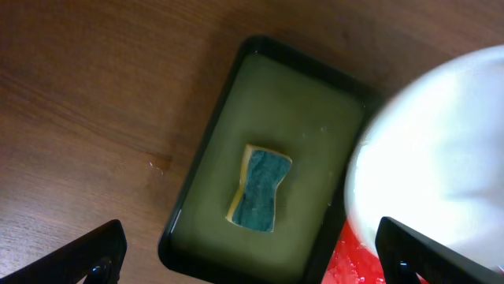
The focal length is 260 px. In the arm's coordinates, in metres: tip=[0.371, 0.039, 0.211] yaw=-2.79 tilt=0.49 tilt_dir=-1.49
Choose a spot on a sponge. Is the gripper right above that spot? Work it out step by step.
Sponge: at (264, 164)
Going straight down, the gripper lands at: (226, 173)
Error right in the image ≈ 0.042 m
Error up in the image ≈ 0.012 m
Image right, in the arm's axes = (cos(yaw), sin(yaw)) = (cos(-2.79), sin(-2.79)) = (-0.939, -0.344)
Image up, in the arm's axes = (-sin(yaw), cos(yaw)) = (0.344, -0.939)
Move = error right × image right + error up × image up = 0.042 × (-0.939, -0.344) + 0.012 × (0.344, -0.939) = (-0.035, -0.026) m
New position = tip + move = (0.371, 0.039) + (-0.035, -0.026) = (0.336, 0.013) m
Length of the move = √((-0.035)² + (-0.026)²) = 0.044 m
Lined up (within 0.02 m)? 0.044 ≥ 0.02, so no
